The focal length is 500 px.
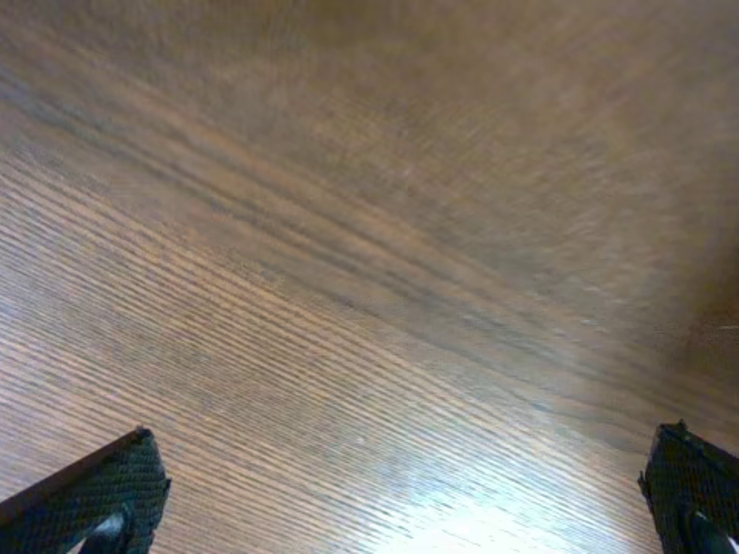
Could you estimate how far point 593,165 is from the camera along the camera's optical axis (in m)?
0.160

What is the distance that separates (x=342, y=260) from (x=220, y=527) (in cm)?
9.7

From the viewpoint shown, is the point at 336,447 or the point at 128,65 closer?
the point at 128,65

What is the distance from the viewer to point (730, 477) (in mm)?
68

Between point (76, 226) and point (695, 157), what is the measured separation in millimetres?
198

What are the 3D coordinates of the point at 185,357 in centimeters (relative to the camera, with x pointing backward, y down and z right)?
(-15.7, 2.5, -5.6)

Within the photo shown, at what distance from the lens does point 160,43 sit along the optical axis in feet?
0.467

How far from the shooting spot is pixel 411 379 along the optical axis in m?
0.166

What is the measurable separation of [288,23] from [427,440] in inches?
5.43

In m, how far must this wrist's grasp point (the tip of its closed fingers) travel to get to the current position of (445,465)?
0.086

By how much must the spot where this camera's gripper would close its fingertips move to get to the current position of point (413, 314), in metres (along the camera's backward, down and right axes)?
(-0.067, -0.022, 0.008)

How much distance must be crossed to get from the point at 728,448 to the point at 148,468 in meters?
0.205

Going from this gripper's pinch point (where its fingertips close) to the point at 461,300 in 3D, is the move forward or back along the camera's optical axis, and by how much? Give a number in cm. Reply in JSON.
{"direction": "forward", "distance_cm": 6.8}

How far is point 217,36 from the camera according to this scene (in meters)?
0.143

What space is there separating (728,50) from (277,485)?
21.0 cm

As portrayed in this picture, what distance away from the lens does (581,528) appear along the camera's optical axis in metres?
0.183

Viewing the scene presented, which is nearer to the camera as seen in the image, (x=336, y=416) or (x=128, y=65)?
(x=128, y=65)

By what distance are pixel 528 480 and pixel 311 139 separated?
0.459 ft

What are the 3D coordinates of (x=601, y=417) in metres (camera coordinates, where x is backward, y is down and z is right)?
(-0.176, 0.052, 0.085)

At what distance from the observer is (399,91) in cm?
15.0

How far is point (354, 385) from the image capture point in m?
0.164

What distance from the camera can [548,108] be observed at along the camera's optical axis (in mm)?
155

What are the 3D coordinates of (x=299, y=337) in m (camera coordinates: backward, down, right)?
(-0.160, 0.019, -0.022)

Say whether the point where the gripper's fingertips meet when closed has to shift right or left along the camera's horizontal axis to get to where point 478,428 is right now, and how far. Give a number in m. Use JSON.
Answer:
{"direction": "right", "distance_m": 0.031}
